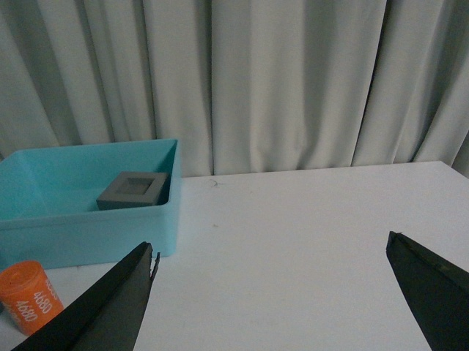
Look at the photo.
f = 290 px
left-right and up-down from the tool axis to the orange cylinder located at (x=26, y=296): Left: 23.5 centimetres / down: 19.8 centimetres.
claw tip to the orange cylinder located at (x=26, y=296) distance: 33.4 centimetres.
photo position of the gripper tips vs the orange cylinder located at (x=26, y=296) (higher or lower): Higher.
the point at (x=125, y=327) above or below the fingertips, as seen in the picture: Below.
